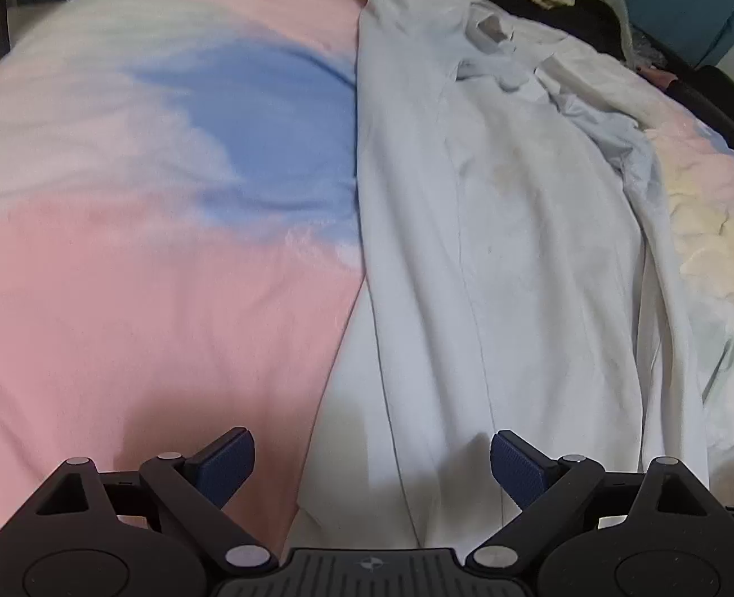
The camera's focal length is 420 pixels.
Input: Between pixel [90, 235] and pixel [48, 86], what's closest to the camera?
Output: pixel [90, 235]
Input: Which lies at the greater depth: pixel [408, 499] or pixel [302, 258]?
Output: pixel [302, 258]
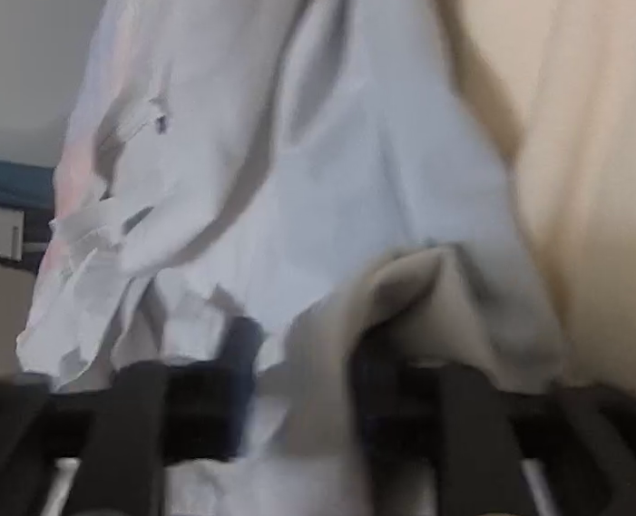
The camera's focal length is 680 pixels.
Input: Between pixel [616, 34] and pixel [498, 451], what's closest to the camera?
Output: pixel [498, 451]
